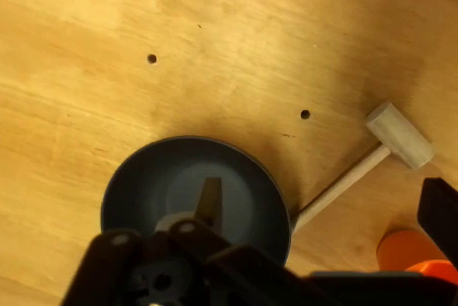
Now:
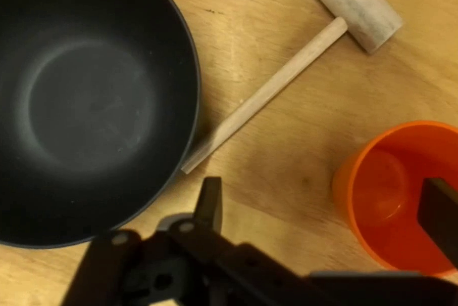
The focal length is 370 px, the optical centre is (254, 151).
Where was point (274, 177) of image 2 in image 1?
[336, 247]
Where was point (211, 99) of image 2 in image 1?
[290, 196]
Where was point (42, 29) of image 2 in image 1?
[173, 162]
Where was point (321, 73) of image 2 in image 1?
[370, 177]
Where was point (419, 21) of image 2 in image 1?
[449, 136]
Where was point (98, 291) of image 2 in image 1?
on the gripper
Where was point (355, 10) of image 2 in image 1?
[396, 147]
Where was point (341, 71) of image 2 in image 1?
[385, 174]
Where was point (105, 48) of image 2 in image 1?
[214, 166]
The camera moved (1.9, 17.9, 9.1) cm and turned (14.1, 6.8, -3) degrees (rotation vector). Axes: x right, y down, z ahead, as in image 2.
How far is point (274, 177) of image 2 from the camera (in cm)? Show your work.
Match in image 1: (336, 247)
Lens distortion: small
Corrected for the turn = (336, 247) rotated by (-14.1, -6.8, 3) degrees = (289, 354)
Shift in y = 354 − 177 = 177 px
Pixels from centre = 354 − 151 = 203 px
Depth = (focal length × move down − pixels from centre × move ahead) / shift = (370 × 17.9 − 203 × 9.1) / 177 = (6623 − 1847.3) / 177 = 4775.7 / 177 = 27.0 cm
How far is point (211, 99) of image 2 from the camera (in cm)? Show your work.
Match in image 1: (290, 196)
Lens distortion: small
Corrected for the turn = (290, 196) rotated by (-14.1, -6.8, 3) degrees = (242, 294)
Shift in y = 294 − 99 = 195 px
Pixels from centre = 294 − 151 = 143 px
Depth = (focal length × move down − pixels from centre × move ahead) / shift = (370 × 17.9 − 143 × 9.1) / 195 = (6623 − 1301.3) / 195 = 5321.7 / 195 = 27.3 cm
